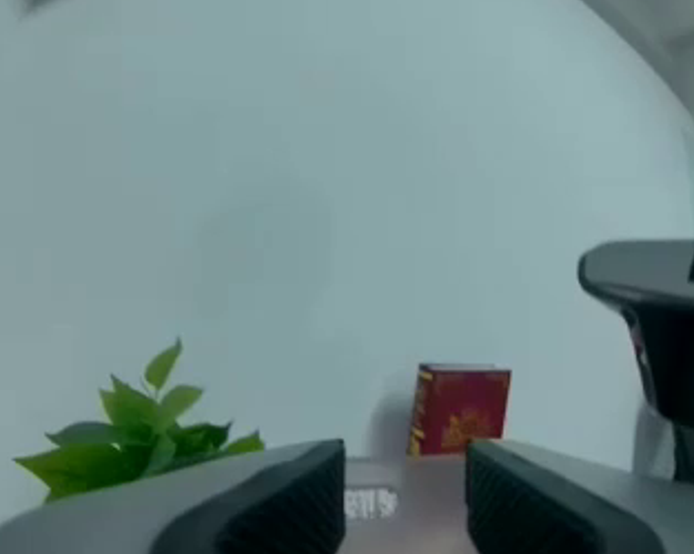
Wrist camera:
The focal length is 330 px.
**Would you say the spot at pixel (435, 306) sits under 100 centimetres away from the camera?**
Yes.

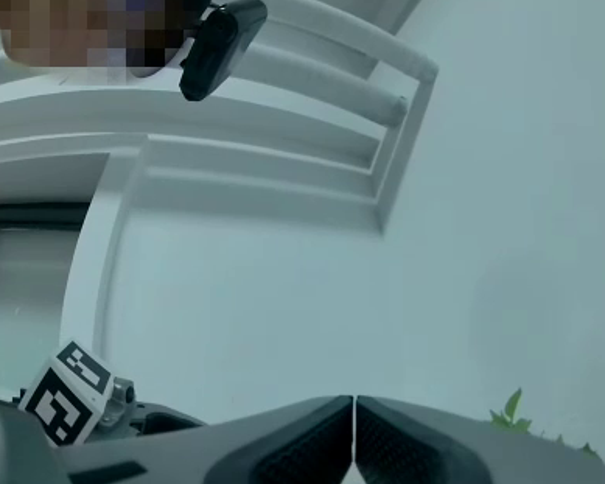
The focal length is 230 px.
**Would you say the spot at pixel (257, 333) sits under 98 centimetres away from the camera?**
Yes.

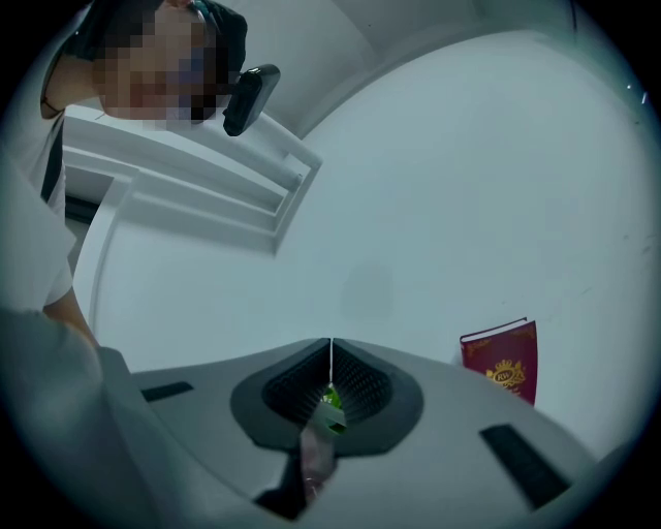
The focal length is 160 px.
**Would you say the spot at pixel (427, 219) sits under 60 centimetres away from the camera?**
Yes.

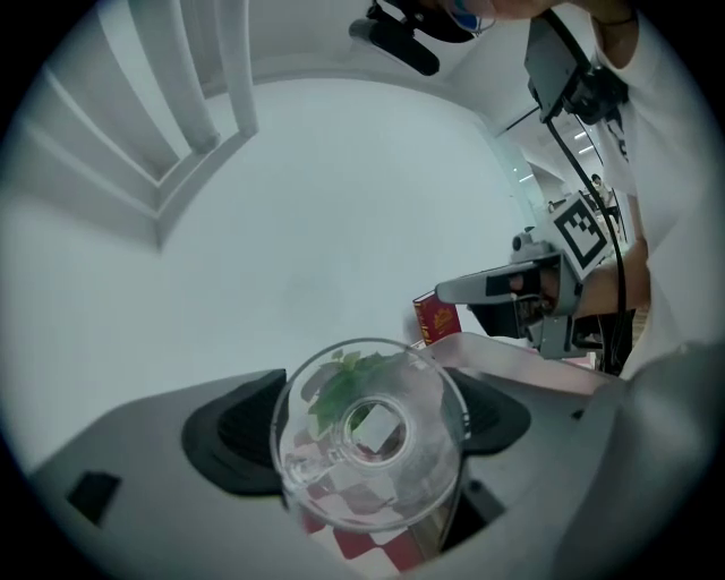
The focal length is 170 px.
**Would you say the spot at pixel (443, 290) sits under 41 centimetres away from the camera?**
Yes.

